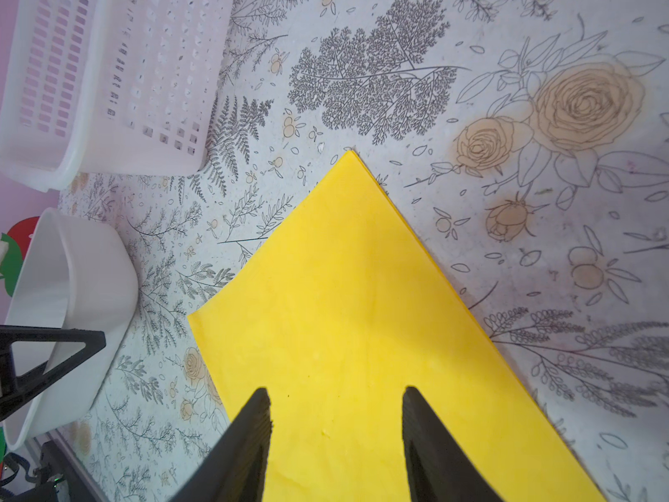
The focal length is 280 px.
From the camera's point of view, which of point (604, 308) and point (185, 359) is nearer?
point (604, 308)

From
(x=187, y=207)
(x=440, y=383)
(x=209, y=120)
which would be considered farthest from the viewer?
(x=187, y=207)

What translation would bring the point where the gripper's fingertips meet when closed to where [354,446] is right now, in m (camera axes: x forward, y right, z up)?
(0.074, 0.013, -0.060)

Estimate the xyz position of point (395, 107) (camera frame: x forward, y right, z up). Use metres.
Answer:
(0.175, 0.038, 0.085)

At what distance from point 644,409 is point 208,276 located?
28.4 centimetres

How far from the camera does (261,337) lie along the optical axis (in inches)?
8.53

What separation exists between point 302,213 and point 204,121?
144mm

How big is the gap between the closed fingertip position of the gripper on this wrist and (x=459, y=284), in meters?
0.091

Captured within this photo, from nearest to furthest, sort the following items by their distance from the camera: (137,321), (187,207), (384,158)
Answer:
(384,158), (187,207), (137,321)

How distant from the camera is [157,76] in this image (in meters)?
0.211

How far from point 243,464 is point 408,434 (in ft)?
0.159

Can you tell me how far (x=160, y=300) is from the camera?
0.301 m

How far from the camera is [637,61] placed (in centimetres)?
11.8

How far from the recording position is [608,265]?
11.9cm

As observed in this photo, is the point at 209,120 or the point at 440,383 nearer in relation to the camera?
the point at 440,383

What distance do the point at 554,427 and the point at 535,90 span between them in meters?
0.146

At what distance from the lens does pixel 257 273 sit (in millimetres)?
224

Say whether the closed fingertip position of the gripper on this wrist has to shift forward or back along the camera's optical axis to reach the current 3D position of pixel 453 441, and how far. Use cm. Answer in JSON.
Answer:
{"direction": "back", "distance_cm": 2.5}

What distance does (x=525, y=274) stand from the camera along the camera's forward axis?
5.26 inches

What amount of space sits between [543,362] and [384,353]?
0.248 ft

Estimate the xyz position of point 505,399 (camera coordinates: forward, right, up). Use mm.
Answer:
(133, 80, -65)

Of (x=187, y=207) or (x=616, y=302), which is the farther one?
(x=187, y=207)

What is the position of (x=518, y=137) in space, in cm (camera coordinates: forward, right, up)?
(13.9, 9.2, 5.3)

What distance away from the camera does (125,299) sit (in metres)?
0.312

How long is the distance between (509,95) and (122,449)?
18.30 inches

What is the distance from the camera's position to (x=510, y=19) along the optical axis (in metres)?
0.144

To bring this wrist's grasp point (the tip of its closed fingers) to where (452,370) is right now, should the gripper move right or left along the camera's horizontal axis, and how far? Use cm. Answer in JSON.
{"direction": "right", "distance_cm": 6.1}
